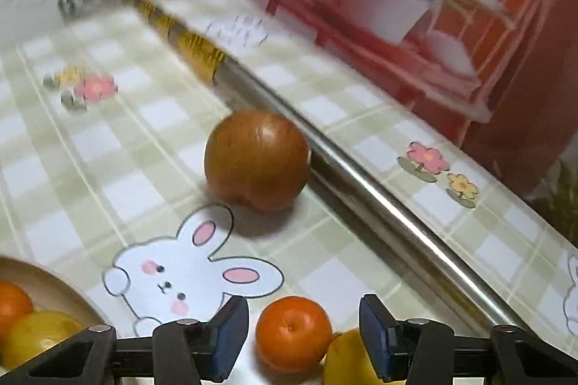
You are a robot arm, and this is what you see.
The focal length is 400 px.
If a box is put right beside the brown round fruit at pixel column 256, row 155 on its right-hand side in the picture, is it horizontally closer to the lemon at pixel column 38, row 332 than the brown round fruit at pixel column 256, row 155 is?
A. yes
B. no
B
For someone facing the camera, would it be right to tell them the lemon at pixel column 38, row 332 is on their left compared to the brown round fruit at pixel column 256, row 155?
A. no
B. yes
A
